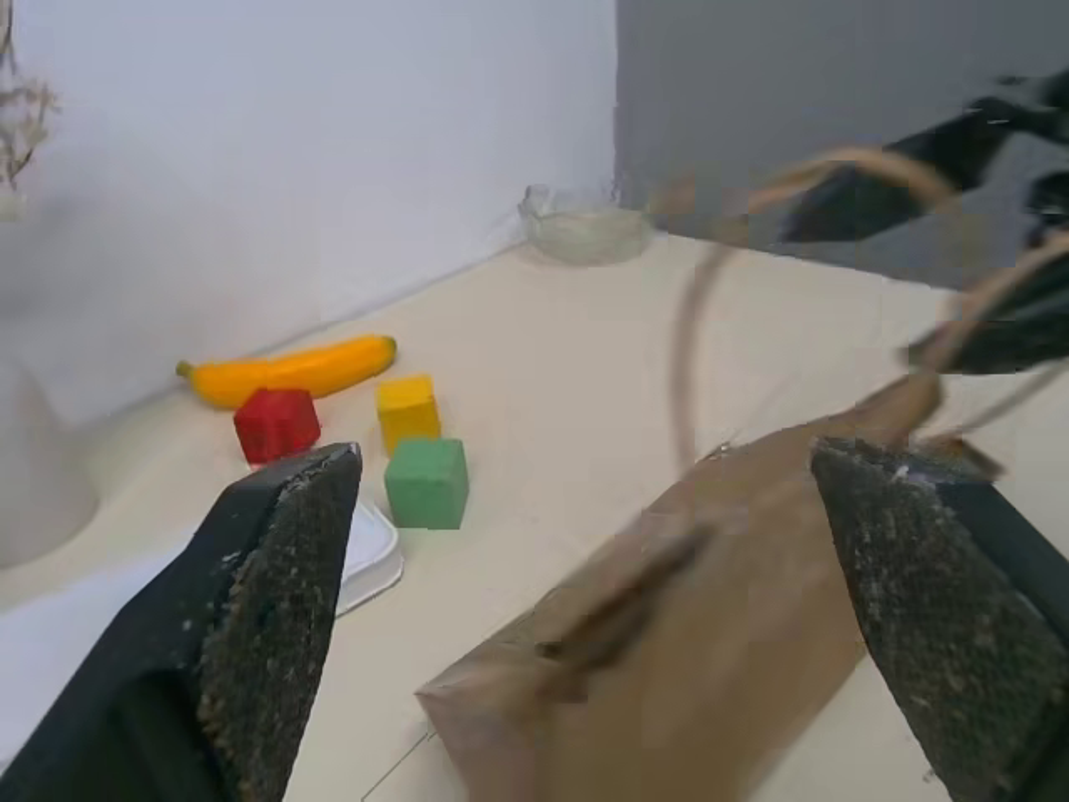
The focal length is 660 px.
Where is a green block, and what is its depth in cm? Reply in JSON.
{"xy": [428, 468], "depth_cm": 39.1}
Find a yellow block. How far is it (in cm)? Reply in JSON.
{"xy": [406, 401], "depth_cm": 45.9}
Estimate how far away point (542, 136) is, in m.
0.823
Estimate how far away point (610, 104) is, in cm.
88.9
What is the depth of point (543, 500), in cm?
42.2
